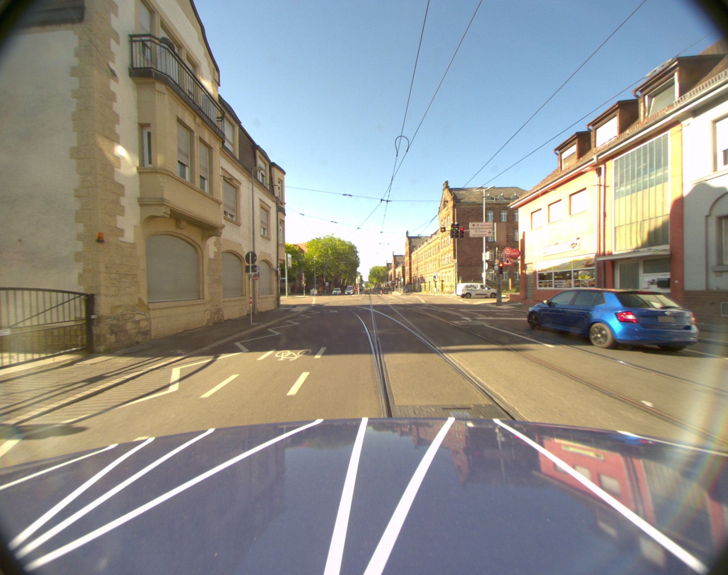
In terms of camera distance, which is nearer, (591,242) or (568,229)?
(591,242)

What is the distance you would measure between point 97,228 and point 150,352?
3408mm

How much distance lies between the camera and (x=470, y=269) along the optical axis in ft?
162

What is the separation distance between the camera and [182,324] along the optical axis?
9163 mm

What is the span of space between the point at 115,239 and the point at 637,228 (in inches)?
737

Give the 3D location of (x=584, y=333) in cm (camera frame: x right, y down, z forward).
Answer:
(548, 107, 638)

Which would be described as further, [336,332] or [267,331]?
[267,331]

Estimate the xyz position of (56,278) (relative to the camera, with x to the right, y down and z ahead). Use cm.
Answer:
(-768, -28, 635)

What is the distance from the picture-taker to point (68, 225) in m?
6.33

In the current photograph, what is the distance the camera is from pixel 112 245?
6.74 metres

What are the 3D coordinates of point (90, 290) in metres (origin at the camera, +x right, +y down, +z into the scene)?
(-6.83, 0.01, 6.35)

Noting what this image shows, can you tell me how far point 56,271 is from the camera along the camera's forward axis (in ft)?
20.8

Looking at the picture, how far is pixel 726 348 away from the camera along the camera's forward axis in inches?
253

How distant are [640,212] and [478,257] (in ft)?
132

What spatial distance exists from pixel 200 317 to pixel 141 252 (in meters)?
3.37

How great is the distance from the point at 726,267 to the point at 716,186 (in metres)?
2.66

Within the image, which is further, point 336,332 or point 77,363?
point 336,332

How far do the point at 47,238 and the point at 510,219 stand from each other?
5718 centimetres

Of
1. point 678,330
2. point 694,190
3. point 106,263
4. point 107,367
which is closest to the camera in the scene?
point 678,330

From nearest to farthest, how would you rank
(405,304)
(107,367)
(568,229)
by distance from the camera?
(107,367) < (568,229) < (405,304)

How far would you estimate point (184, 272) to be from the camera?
31.6 feet

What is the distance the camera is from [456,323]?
34.3ft

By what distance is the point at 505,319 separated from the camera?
460 inches
